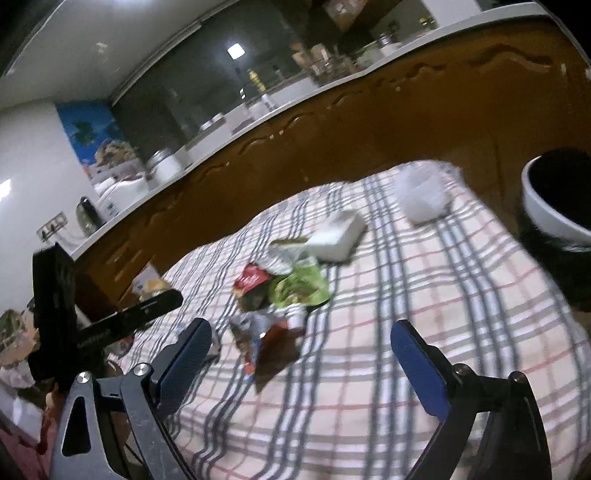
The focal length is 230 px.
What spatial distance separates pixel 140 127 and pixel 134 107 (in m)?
0.291

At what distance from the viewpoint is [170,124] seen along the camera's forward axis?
1998 millimetres

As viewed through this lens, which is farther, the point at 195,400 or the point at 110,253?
the point at 110,253

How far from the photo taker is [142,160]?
7.009 feet

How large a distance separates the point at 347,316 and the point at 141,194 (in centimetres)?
137.6

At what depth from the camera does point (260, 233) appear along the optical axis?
0.509 metres

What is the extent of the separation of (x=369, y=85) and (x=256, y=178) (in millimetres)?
1011

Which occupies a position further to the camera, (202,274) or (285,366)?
(202,274)

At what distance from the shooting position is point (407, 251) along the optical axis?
24.2 centimetres

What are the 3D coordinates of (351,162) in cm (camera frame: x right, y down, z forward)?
(38.0, -53.2, 151.8)

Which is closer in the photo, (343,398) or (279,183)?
(343,398)

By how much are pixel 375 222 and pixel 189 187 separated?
1.566 m

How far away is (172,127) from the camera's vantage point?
2013 mm

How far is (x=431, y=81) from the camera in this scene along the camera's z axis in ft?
2.150

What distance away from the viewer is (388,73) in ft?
3.030

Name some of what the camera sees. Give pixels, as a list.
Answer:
- kettle [87, 216]
- wall outlet [51, 226]

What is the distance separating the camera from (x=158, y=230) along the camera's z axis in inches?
42.75

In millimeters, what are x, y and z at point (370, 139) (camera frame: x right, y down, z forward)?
(502, -687, 1433)
